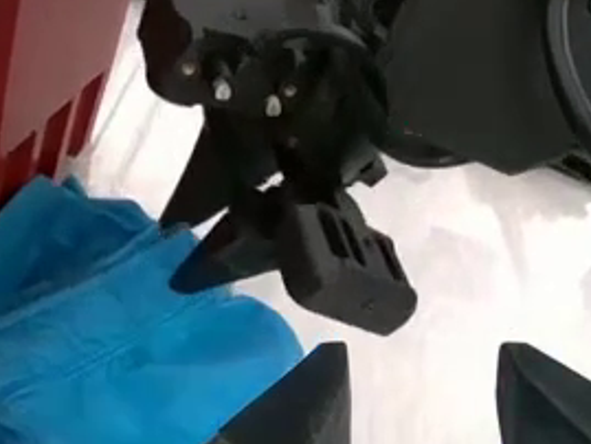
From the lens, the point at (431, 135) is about 20.4 cm away.
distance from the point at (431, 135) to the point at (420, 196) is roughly 36.2 cm
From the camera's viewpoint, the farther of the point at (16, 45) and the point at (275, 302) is the point at (275, 302).
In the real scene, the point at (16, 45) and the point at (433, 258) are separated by 31.8 cm, point to point.
